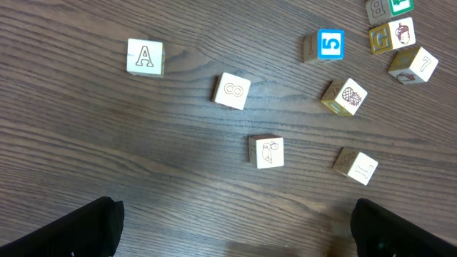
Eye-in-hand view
In a mirrored copy of the camera image, which side of the owl cube at (345, 96) would the white-faced cube at (145, 51) appear on: left or right?
Answer: right
In a horizontally flipped copy of this photo, which side of the owl cube at (345, 96) would the white-faced cube at (145, 51) be on: left or right?
Answer: right
Suppose the wrist-camera picture is spun 180 degrees. Of the owl cube at (345, 96) or the white-faced cube at (145, 51), which ends up closer to the image's top?
Answer: the owl cube
